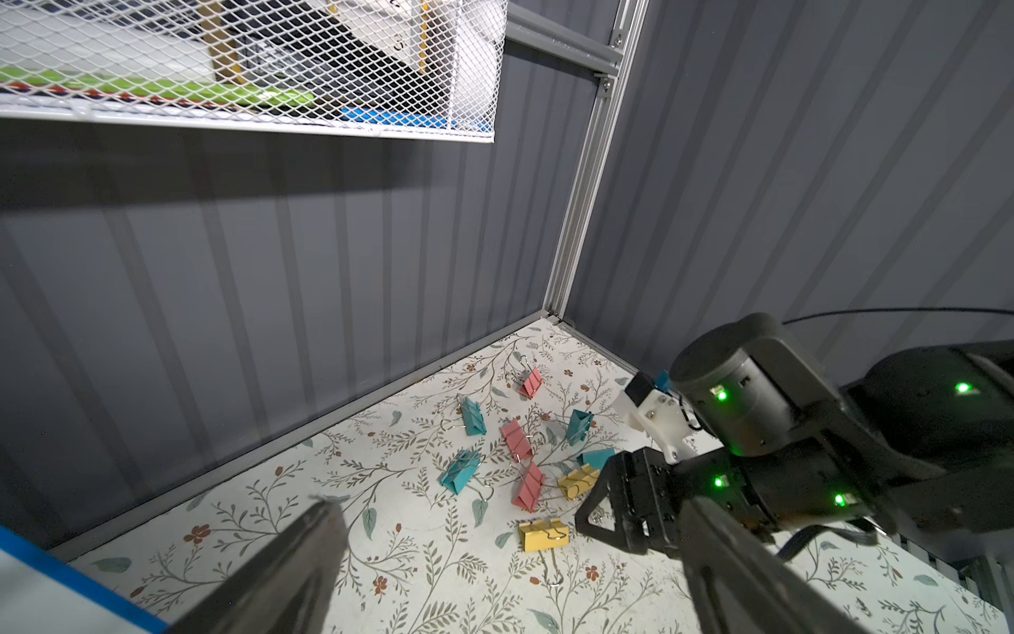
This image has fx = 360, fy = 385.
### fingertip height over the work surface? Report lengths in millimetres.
The drop is 297 mm.

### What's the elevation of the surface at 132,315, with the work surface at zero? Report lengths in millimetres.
It's 180 mm up.

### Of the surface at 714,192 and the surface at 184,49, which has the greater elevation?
It's the surface at 184,49.

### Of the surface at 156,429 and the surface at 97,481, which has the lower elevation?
It's the surface at 97,481.

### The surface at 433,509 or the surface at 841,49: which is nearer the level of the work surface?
It's the surface at 433,509.

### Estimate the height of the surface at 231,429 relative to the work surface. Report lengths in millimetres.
Its height is 19 mm.

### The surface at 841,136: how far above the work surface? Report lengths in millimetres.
It's 404 mm up.

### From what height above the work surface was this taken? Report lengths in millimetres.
It's 389 mm up.

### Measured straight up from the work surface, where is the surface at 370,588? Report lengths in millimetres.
Its height is 0 mm.

